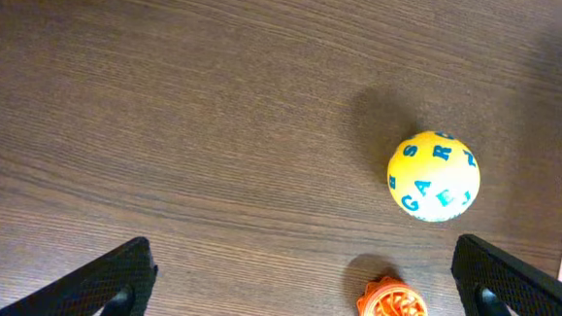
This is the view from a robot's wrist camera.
Is there more horizontal room between the small orange ridged toy at (390, 299) and the left edge of the photo than between it and the right edge? Answer: yes
To shove the yellow ball at (434, 173) toward the middle of the image, which side of it do you press on, left or right? Answer: right
